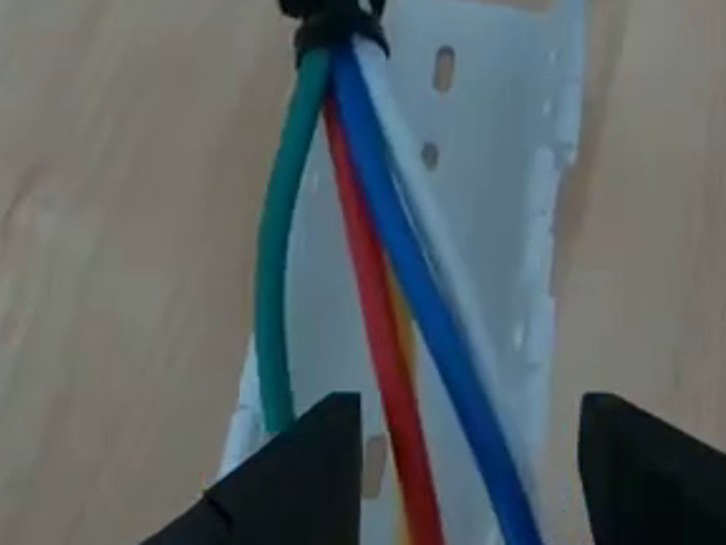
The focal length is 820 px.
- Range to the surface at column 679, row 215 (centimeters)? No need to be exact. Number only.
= 19
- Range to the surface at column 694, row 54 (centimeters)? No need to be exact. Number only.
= 21
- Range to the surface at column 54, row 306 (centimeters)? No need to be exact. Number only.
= 18
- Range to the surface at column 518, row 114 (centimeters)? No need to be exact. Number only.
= 20
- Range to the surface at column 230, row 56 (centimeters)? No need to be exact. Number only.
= 20
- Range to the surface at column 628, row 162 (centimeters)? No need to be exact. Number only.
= 20
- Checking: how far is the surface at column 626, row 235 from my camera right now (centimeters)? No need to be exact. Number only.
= 19
